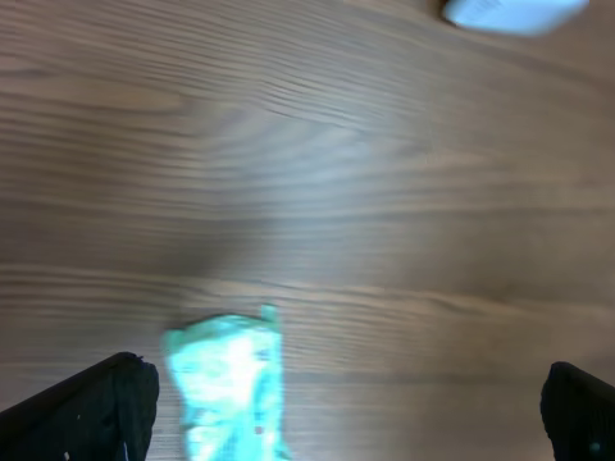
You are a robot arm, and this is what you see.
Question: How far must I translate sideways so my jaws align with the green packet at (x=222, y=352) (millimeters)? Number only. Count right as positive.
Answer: -83

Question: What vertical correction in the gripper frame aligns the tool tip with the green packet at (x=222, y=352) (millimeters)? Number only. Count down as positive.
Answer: 127

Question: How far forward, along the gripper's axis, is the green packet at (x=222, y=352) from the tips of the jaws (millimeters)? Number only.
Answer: 148

